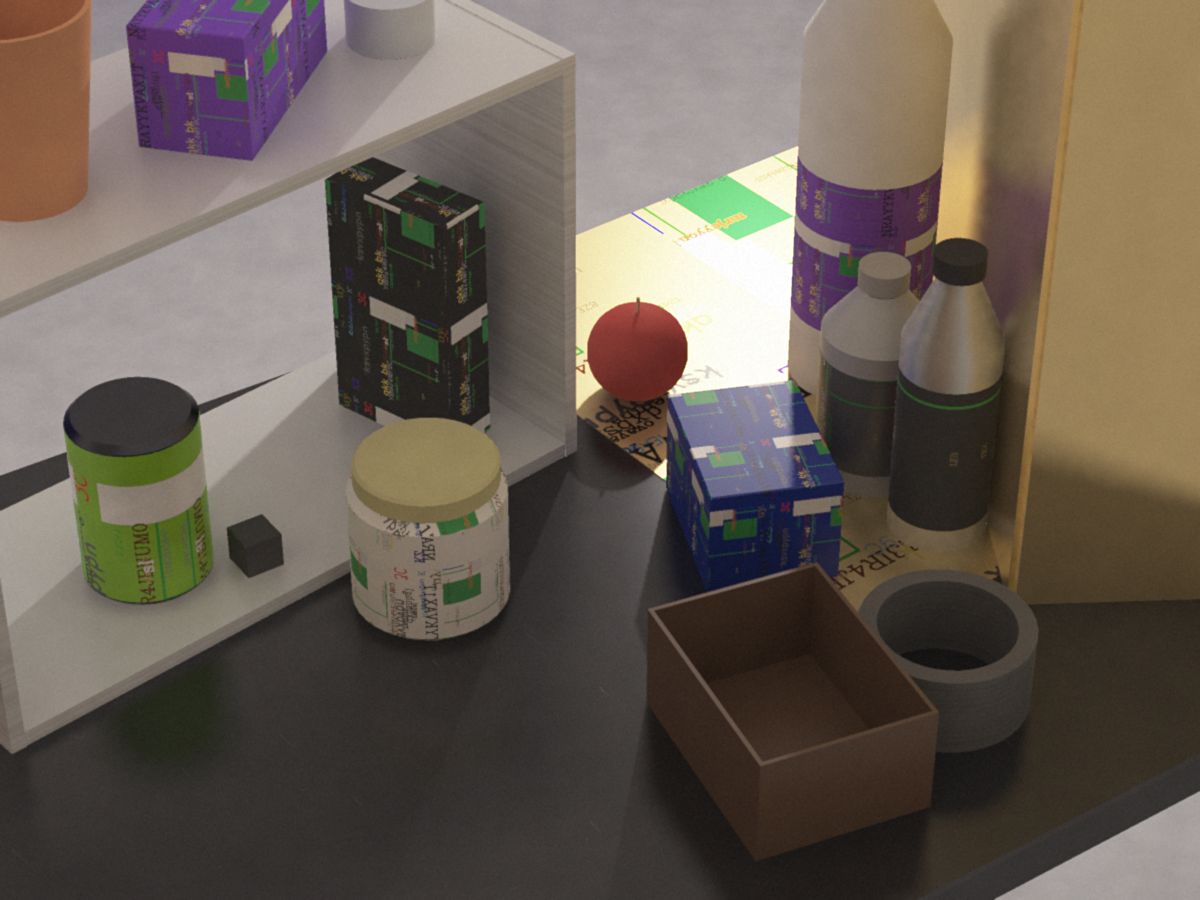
depth of the box seen at [752, 482] - 1.55 metres
lens-to-bottle seen at [947, 406] distance - 1.55 metres
viewer distance to the spot at [1116, 875] - 2.32 metres
